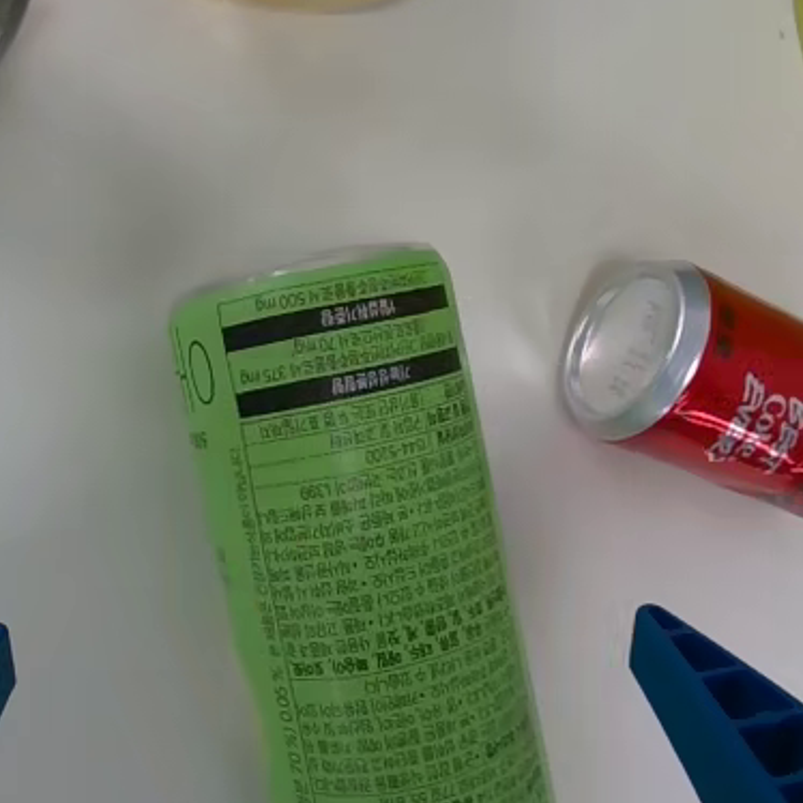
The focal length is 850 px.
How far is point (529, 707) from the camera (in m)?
0.178
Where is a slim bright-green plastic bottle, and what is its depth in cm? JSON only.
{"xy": [381, 649], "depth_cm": 16.0}
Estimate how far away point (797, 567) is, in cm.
27.9
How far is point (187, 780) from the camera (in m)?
0.208
